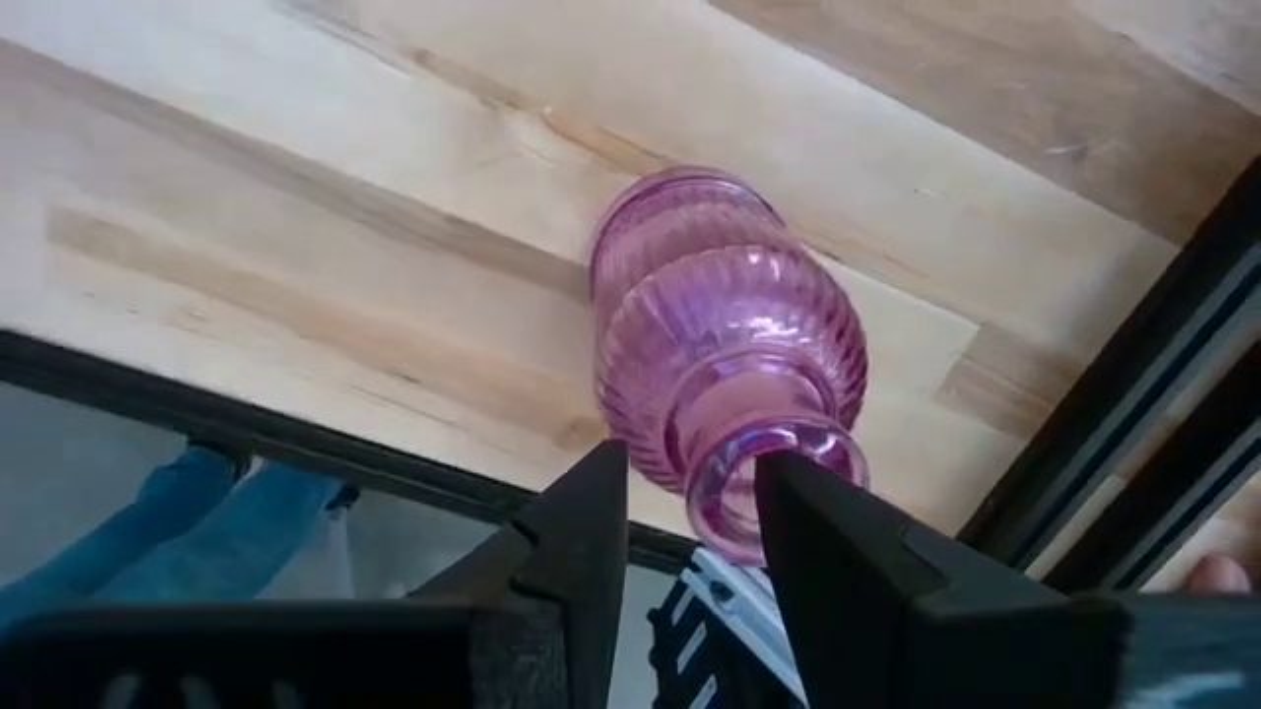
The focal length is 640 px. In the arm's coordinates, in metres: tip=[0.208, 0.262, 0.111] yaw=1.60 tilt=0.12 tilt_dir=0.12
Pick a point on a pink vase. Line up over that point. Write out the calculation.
Pink vase: at (730, 355)
Spot straight below the gripper: (704, 460)
Gap right in the picture ≈ 0.006 m
Gap up in the picture ≈ 0.009 m
Picture right, in the arm's axes = (cos(yaw), sin(yaw)) = (cos(1.60), sin(1.60)) = (-0.029, 1.000)
Picture up, in the arm's axes = (-sin(yaw), cos(yaw)) = (-1.000, -0.029)
Move = gap right * picture right + gap up * picture up = 0.006 * (-0.029, 1.000) + 0.009 * (-1.000, -0.029) = (-0.009, 0.006) m
New position = tip + move = (0.208, 0.262) + (-0.009, 0.006) = (0.199, 0.268) m
Length of the move = sqrt((-0.009)^2 + 0.006^2) = 0.011 m
Lined up before the move (within 0.02 m)? 0.011 < 0.02, so yes
